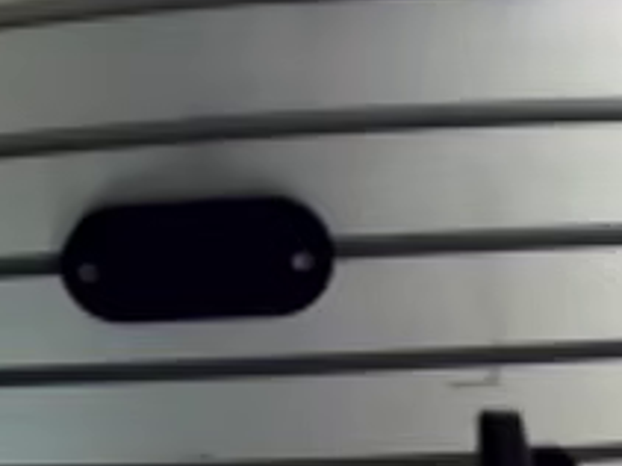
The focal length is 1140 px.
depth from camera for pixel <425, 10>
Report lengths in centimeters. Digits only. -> 39.0
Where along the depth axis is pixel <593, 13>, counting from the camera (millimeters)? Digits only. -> 385
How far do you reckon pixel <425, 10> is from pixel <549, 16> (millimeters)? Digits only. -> 44
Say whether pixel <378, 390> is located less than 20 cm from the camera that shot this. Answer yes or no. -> no
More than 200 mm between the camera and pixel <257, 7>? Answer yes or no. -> yes
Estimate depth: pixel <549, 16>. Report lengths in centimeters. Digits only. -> 38.7
